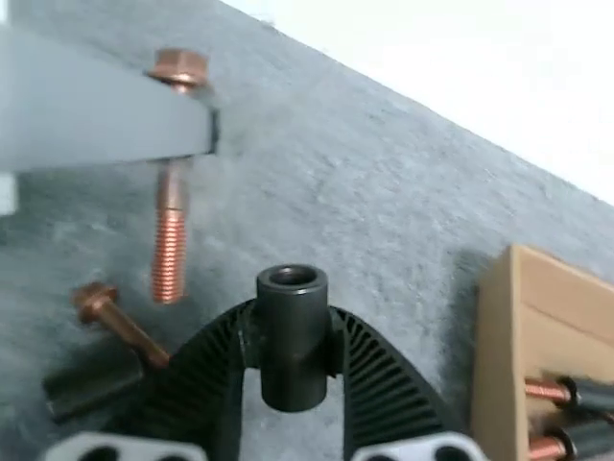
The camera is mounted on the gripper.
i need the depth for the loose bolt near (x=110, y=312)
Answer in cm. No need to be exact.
19cm.
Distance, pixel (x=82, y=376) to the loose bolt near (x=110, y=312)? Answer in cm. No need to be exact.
3cm.
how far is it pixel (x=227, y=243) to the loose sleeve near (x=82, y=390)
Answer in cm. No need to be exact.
10cm.
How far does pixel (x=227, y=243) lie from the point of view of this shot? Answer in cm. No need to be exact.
24cm.
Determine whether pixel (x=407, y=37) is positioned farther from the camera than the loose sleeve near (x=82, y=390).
Yes.
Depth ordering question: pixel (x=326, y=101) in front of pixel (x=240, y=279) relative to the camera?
No.
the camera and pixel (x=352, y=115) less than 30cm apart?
No.
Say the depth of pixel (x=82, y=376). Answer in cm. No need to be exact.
17cm.
